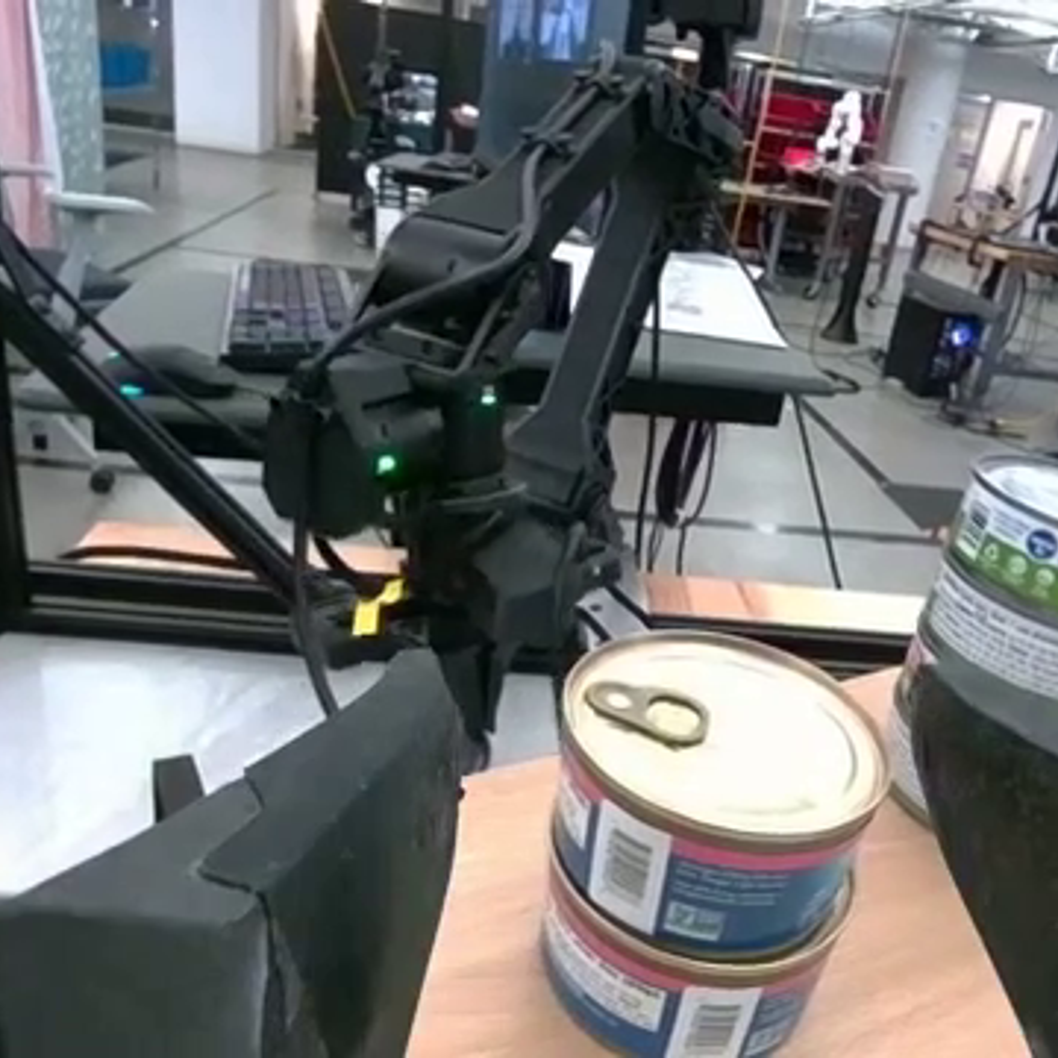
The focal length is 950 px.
A string stretched from the blue-and-red-labelled tin near (724,783) to the top tin near (709,724) would measure 2 centimeters.
The width of the blue-and-red-labelled tin near (724,783) is 7 centimeters.
